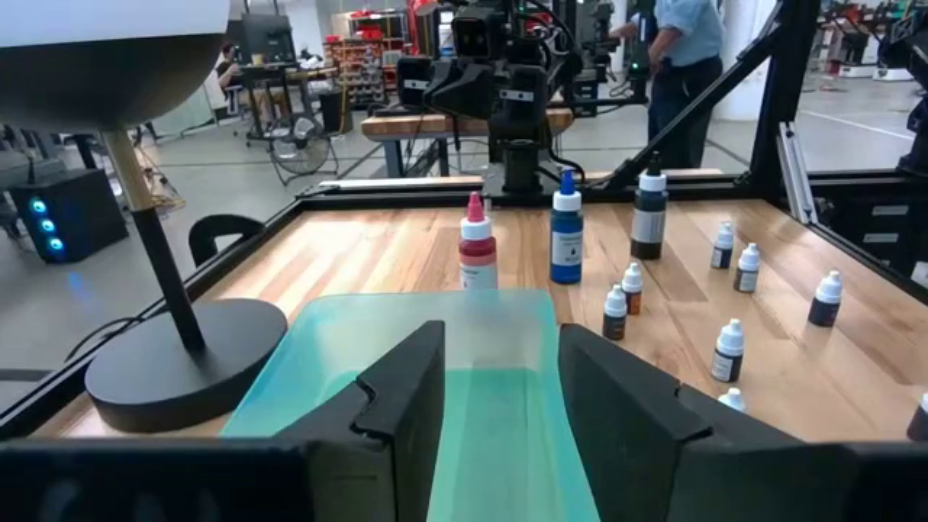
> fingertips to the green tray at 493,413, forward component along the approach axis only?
About 18.2 cm.
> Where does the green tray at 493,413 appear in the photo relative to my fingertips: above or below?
Below.
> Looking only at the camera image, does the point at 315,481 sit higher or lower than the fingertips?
Lower.
